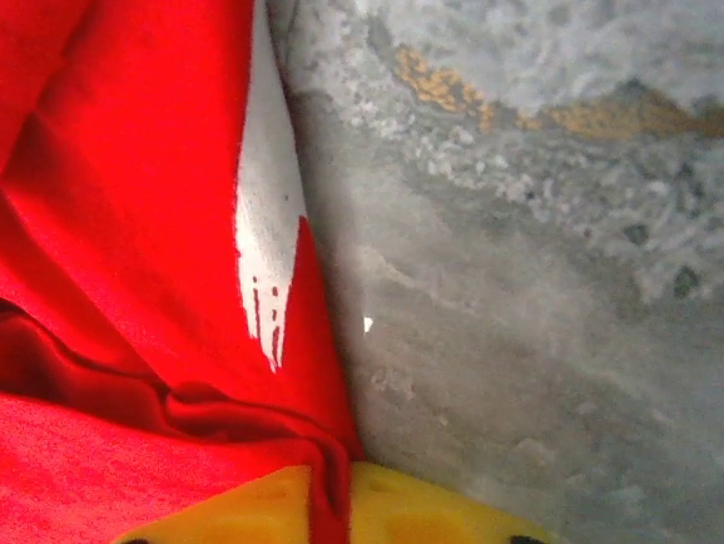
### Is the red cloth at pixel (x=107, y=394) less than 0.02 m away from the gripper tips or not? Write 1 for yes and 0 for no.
0

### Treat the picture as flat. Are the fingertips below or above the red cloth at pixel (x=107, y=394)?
below

